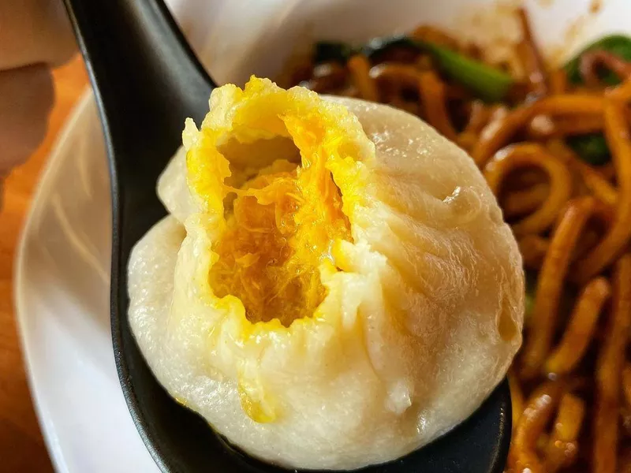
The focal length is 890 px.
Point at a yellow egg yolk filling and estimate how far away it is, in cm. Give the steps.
Pixel: (275, 193)
Opposite edges: (273, 318), (275, 87)
Size in pixels = sqrt((275 - 273)^2 + (318 - 87)^2) = 231 px
Actual size: about 2.7 cm
Depth = focal length * actual size / size in pixels = 890 * 2.7 / 231 = 10.4 cm
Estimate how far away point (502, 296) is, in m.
0.11
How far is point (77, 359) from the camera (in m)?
0.14
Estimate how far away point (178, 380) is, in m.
0.11
